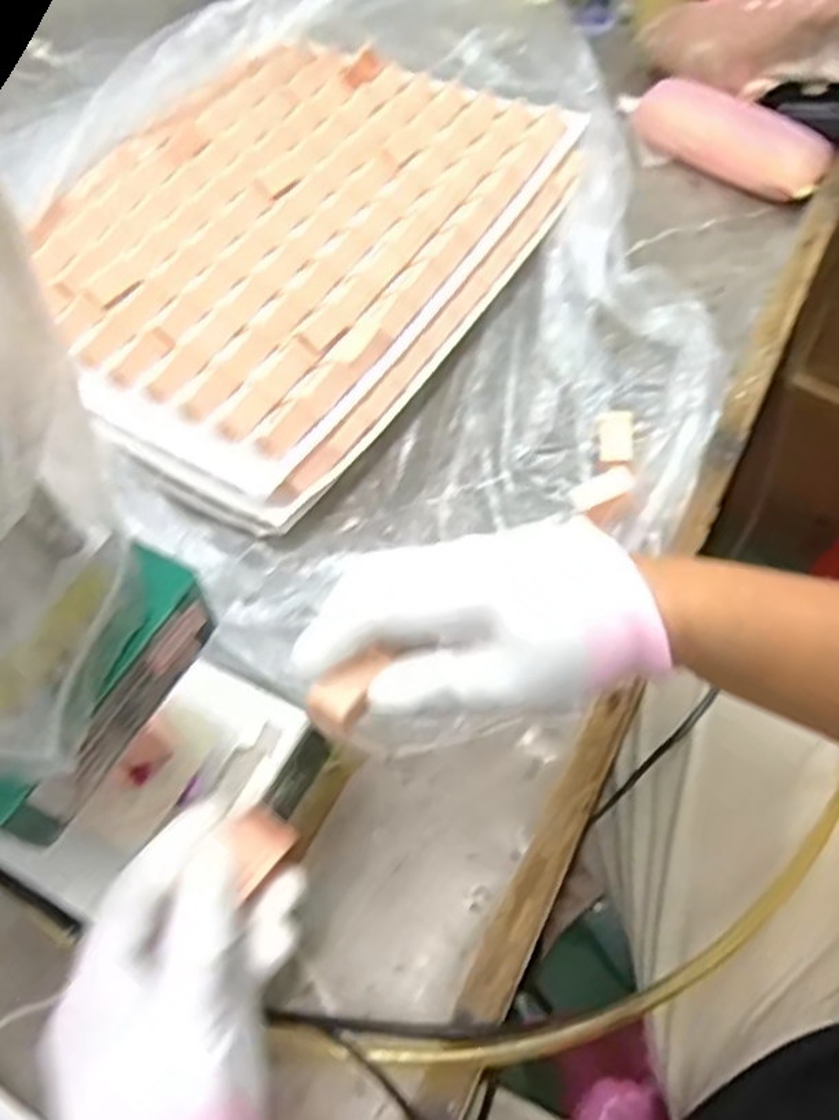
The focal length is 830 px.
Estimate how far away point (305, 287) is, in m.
0.56
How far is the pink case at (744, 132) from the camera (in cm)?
64.5
